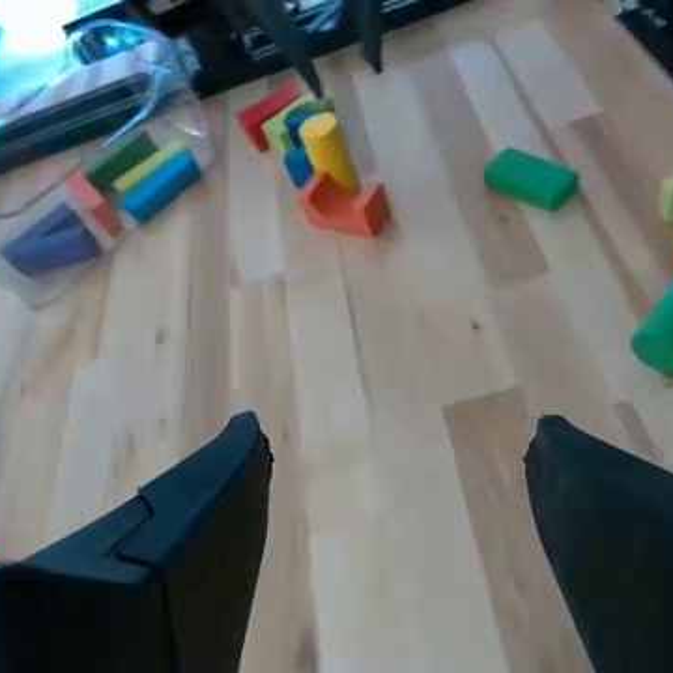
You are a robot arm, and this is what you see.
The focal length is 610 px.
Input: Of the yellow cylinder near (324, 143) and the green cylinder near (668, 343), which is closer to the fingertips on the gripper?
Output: green cylinder
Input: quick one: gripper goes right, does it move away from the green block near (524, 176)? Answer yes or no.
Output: no
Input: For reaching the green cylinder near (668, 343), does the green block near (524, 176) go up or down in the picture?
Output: down
